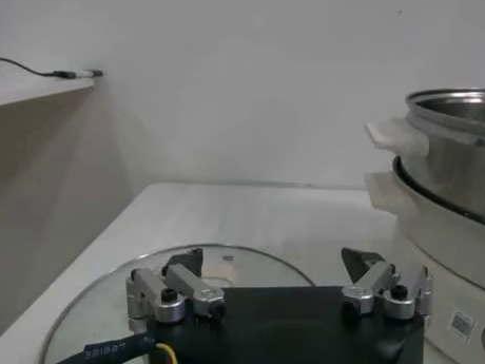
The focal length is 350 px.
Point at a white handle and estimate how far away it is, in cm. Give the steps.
Pixel: (395, 137)
Endpoints: (369, 137), (426, 137)
Size in pixels = 426 - 369 = 57 px
True size ~ 4.8 cm
Distance from the camera = focal length * true size / size in pixels = 350 * 4.8 / 57 = 29.5 cm
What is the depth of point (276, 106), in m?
0.66
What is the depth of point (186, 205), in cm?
62.4
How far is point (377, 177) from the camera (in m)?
0.38
